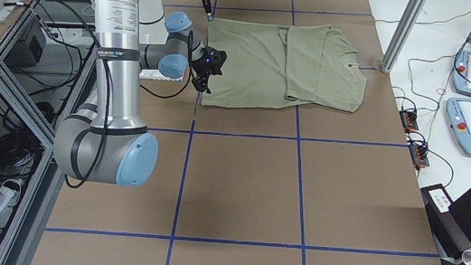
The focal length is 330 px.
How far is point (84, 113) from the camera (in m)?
0.790
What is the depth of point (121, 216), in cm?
106.0
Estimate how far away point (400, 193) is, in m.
1.111
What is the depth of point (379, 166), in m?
1.169
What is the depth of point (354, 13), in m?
1.692
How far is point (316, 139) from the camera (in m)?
1.229
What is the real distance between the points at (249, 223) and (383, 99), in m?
0.760
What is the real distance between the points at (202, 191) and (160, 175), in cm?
16.1
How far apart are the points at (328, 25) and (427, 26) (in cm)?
62.0
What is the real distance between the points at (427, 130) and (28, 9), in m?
2.030
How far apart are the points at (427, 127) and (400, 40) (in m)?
0.383
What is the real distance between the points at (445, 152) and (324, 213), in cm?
63.8
